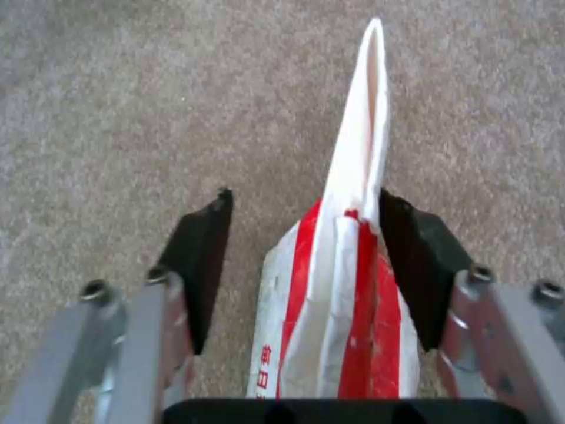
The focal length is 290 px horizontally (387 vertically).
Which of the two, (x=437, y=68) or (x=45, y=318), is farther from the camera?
(x=437, y=68)

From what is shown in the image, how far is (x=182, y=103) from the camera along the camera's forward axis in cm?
18.7

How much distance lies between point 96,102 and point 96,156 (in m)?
0.035

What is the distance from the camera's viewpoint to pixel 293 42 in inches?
7.90

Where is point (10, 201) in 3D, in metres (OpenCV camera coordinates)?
(-0.163, -0.006, 0.170)

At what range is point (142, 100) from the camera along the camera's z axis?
190 millimetres

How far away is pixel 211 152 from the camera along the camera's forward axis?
0.571ft

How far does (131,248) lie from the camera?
15.6cm

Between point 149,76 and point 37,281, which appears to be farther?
point 149,76

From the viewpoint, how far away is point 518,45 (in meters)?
0.192

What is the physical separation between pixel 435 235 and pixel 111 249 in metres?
0.158

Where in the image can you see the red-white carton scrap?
[342,283]

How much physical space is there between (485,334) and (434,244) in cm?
2.4

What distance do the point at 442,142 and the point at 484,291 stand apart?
4.60 inches

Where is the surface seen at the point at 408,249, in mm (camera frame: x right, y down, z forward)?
(44, 9, 100)

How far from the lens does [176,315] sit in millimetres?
75

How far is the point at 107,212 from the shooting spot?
164mm

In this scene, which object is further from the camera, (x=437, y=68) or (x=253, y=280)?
(x=437, y=68)
